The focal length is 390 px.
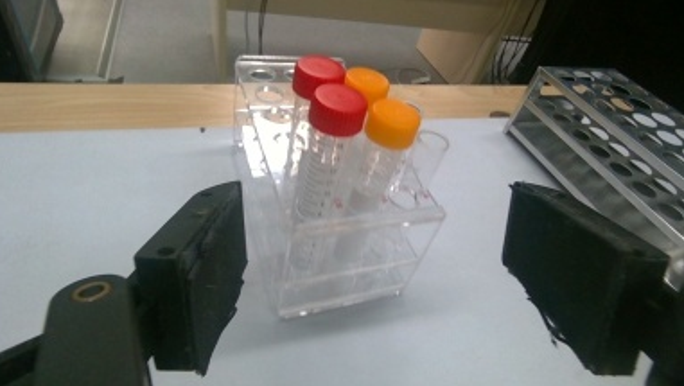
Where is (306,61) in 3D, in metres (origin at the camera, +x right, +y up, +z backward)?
(-0.015, 0.053, -0.158)

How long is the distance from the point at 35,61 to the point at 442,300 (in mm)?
1556

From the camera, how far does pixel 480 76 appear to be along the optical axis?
182.5 cm

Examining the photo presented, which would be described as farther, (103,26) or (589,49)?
(103,26)

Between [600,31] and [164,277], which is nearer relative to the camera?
[164,277]

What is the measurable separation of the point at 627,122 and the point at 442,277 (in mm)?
205

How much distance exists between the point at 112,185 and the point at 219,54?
1393 millimetres

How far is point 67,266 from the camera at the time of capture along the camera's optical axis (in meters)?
0.21

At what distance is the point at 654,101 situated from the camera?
1.148 ft

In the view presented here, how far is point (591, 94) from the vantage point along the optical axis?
1.107 feet

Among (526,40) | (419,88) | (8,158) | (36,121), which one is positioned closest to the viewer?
(8,158)

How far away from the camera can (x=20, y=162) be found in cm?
25.1

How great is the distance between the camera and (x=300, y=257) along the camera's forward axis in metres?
0.19

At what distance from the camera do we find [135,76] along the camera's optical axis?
61.08 inches

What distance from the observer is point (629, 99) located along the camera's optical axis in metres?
0.34

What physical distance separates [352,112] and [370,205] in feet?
0.17

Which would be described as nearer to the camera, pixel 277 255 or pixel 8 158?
pixel 277 255

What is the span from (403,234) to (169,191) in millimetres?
160

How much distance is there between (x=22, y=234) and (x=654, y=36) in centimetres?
141.2

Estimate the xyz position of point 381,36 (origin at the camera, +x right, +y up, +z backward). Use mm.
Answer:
(235, 929, -2342)

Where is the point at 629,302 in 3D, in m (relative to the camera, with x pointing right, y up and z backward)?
(0.050, -0.019, -0.068)

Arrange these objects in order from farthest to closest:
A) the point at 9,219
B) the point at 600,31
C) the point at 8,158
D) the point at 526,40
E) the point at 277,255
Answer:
the point at 526,40 → the point at 600,31 → the point at 8,158 → the point at 9,219 → the point at 277,255

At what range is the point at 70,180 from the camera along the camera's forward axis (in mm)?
249
